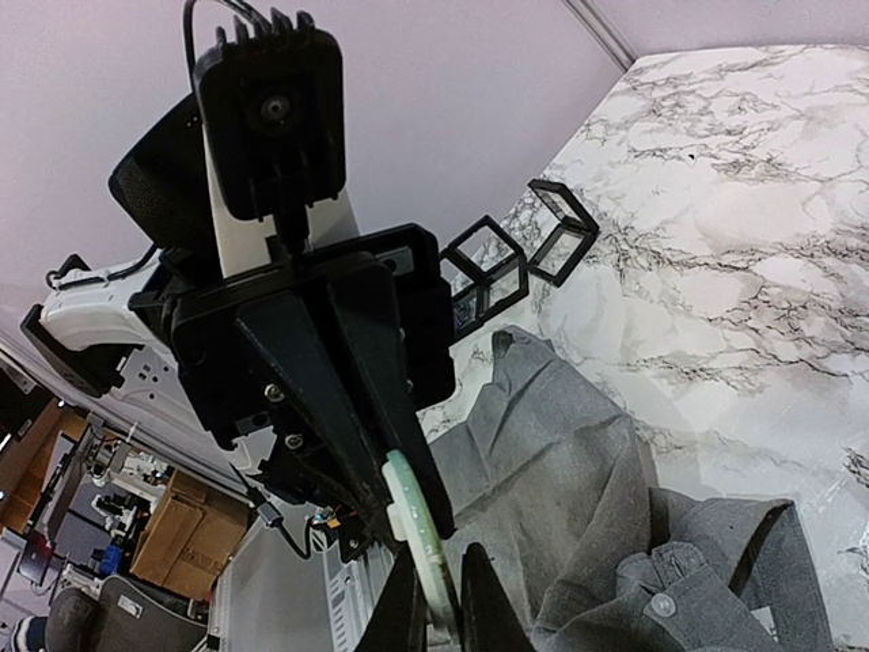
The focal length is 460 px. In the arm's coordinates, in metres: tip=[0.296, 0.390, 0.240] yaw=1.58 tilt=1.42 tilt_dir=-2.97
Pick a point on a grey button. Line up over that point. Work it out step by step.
Grey button: at (661, 603)
Going straight down, the gripper lands at: (663, 618)
Gap right in the image ≈ 0.000 m
Gap up in the image ≈ 0.007 m
Image right, in the arm's axes = (cos(yaw), sin(yaw)) = (cos(1.58), sin(1.58)) = (-0.009, 1.000)
Image up, in the arm's axes = (-sin(yaw), cos(yaw)) = (-1.000, -0.009)
Move = gap right × image right + gap up × image up = 0.000 × (-0.009, 1.000) + 0.007 × (-1.000, -0.009) = (-0.007, 0.000) m
New position = tip + move = (0.296, 0.390) + (-0.007, 0.000) = (0.289, 0.390) m
Distance to move = √((-0.007)² + 0.000²) = 0.007 m
Lined up before moving (within 0.02 m)? 0.007 < 0.02, so yes
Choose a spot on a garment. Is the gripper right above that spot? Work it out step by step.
Garment: at (607, 563)
Going straight down, the gripper lands at: (663, 618)
Gap right in the image ≈ -0.036 m
Gap up in the image ≈ 0.048 m
Image right, in the arm's axes = (cos(yaw), sin(yaw)) = (cos(1.58), sin(1.58)) = (-0.009, 1.000)
Image up, in the arm's axes = (-sin(yaw), cos(yaw)) = (-1.000, -0.009)
Move = gap right × image right + gap up × image up = -0.036 × (-0.009, 1.000) + 0.048 × (-1.000, -0.009) = (-0.048, -0.036) m
New position = tip + move = (0.296, 0.390) + (-0.048, -0.036) = (0.248, 0.354) m
Distance to move = √((-0.048)² + (-0.036)²) = 0.060 m
Lined up (within 0.02 m)? 0.060 ≥ 0.02, so no
